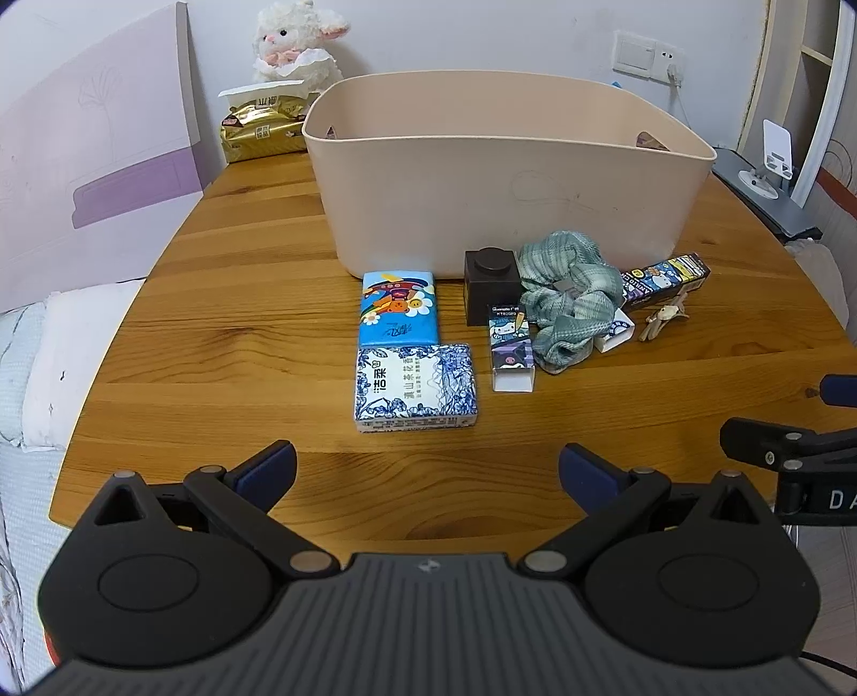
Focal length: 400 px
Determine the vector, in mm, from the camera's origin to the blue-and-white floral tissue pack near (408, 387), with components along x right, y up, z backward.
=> (-11, -19, -206)
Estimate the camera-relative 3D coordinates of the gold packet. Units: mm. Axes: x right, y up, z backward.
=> (-223, 299, -442)
